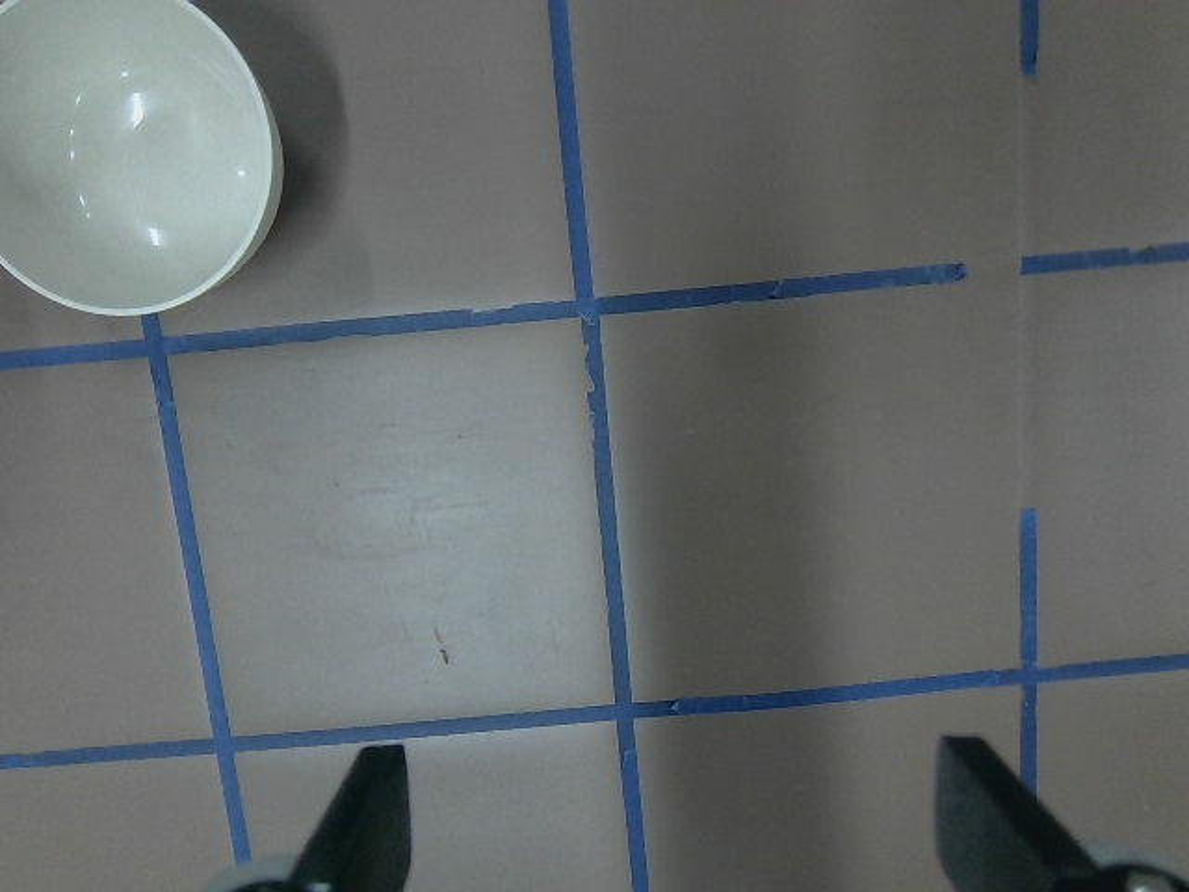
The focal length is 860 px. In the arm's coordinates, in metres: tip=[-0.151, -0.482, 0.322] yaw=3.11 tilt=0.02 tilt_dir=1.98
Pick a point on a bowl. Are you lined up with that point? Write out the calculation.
Bowl: at (142, 166)
Where the gripper would land: (620, 475)
Gap right in the picture ~ -0.250 m
Gap up in the picture ~ 0.174 m
Picture right, in the arm's axes = (cos(yaw), sin(yaw)) = (cos(3.11), sin(3.11)) = (-1.000, 0.032)
Picture up, in the arm's axes = (-sin(yaw), cos(yaw)) = (-0.032, -1.000)
Move = gap right * picture right + gap up * picture up = -0.250 * (-1.000, 0.032) + 0.174 * (-0.032, -1.000) = (0.244, -0.182) m
Goal = tip + move = (-0.151, -0.482) + (0.244, -0.182) = (0.093, -0.664) m
Length of the move = sqrt(0.244**2 + (-0.182)**2) = 0.304 m
Lined up (within 0.02 m)? 0.304 >= 0.02, so no
